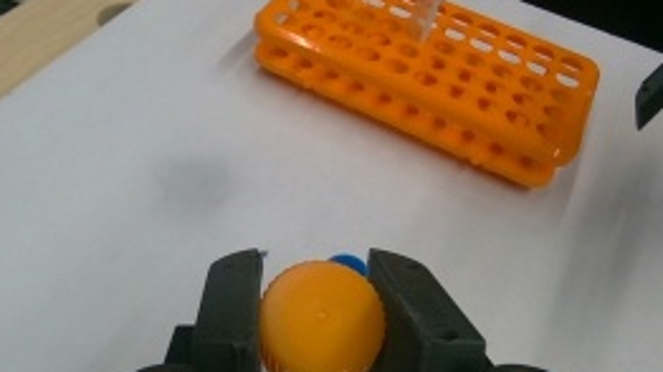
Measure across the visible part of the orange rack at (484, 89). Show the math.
Real size ≈ 23.8 cm
Edge pixels: (270, 3), (581, 132)
Size in the image = √((581 - 270)² + (132 - 3)²) = 337 px
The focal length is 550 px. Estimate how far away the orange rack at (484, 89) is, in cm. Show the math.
Distance from the camera = focal length × real size / size in the image = 550 × 23.8 / 337 = 38.8 cm
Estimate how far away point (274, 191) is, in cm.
37.2
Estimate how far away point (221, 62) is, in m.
0.441
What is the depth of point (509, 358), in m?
0.322
